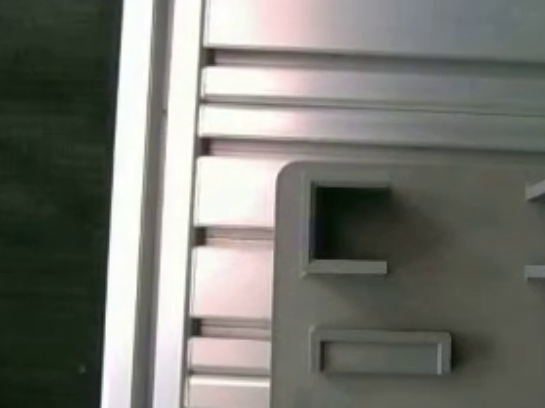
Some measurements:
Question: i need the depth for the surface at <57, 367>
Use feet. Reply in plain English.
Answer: Maybe 4.0 feet.

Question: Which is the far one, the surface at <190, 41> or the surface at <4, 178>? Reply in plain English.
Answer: The surface at <4, 178> is deeper.

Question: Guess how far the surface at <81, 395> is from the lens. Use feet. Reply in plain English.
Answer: It's roughly 4.0 feet from the lens.

